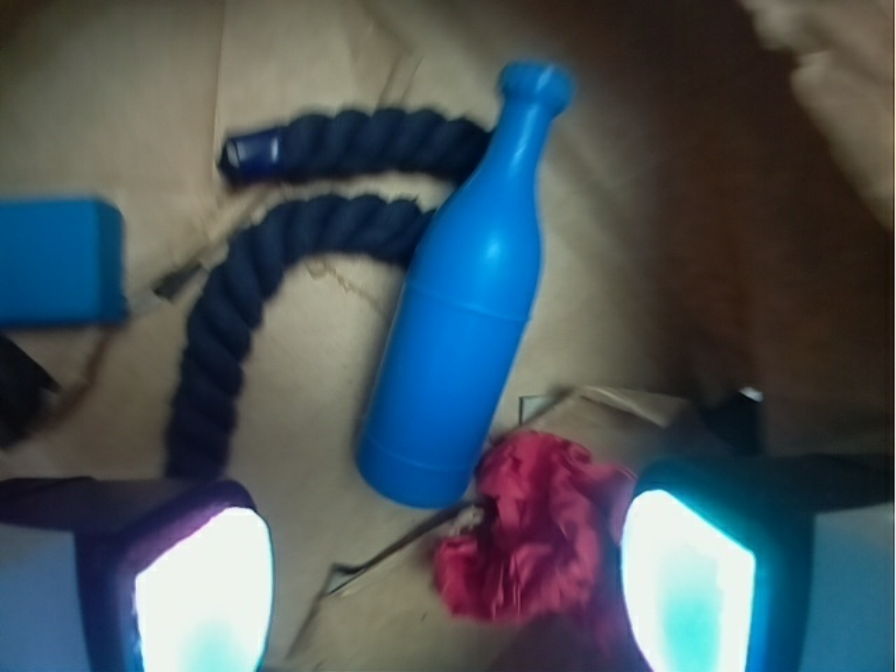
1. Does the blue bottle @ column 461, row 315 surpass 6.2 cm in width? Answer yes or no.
no
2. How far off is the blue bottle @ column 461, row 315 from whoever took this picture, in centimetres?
10.9
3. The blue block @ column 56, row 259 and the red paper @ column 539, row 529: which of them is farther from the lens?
red paper
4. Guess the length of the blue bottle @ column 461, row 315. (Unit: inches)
4.4
